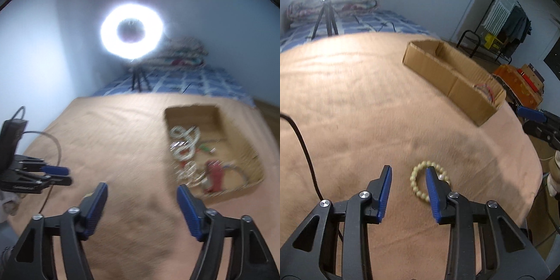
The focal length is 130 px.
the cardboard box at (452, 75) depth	241mm.
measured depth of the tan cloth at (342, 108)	191mm.
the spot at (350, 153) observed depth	164mm.
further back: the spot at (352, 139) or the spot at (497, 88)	The spot at (497, 88).
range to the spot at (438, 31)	1516mm.
